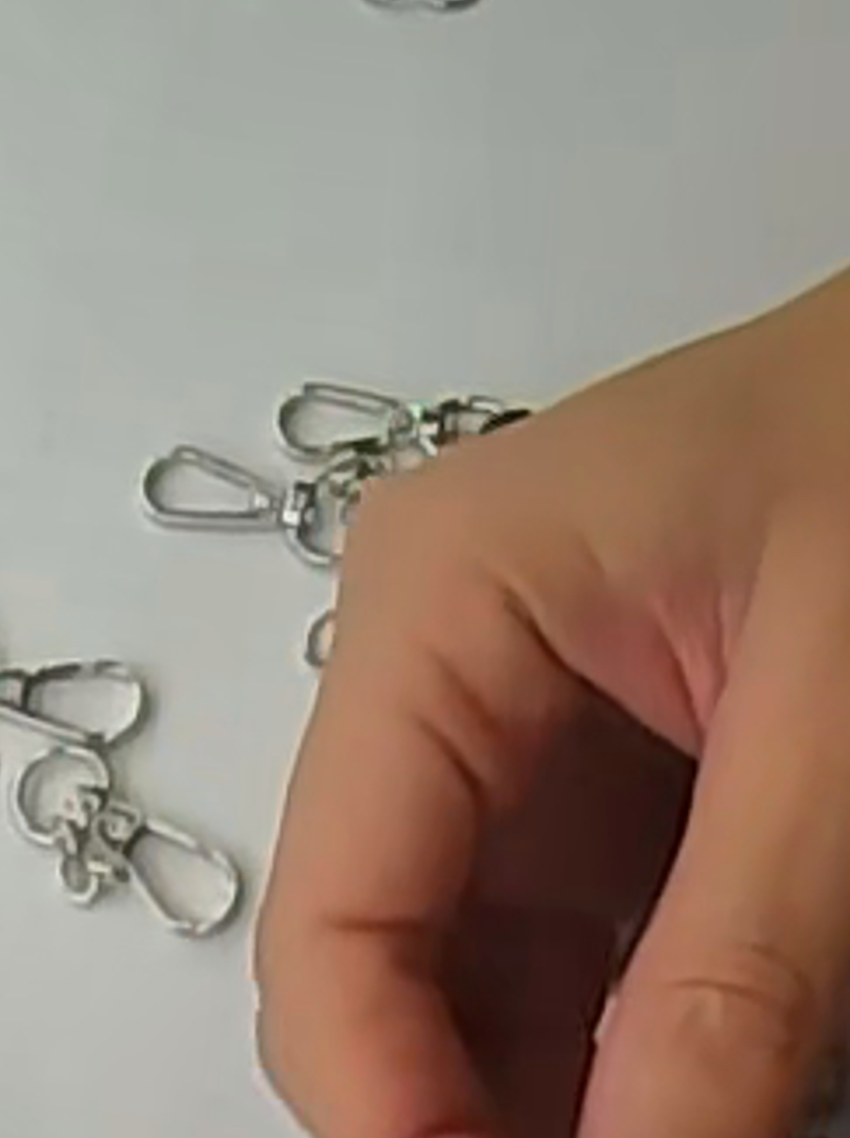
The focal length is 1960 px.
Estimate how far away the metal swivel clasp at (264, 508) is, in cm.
32.1
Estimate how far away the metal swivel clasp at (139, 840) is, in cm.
29.2
